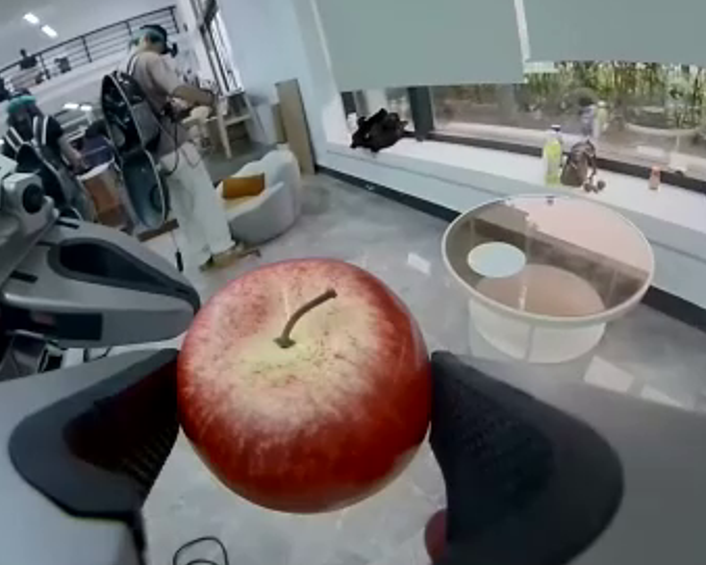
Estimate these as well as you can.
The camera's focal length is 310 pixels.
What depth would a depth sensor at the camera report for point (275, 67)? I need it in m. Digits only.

2.74

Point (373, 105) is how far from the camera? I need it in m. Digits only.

2.47

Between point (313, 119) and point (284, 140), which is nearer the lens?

point (313, 119)

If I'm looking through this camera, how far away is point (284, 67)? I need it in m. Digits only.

2.60

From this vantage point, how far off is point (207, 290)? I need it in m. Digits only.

1.90

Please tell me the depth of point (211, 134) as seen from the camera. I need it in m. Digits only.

3.98

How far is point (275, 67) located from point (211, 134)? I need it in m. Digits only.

1.81

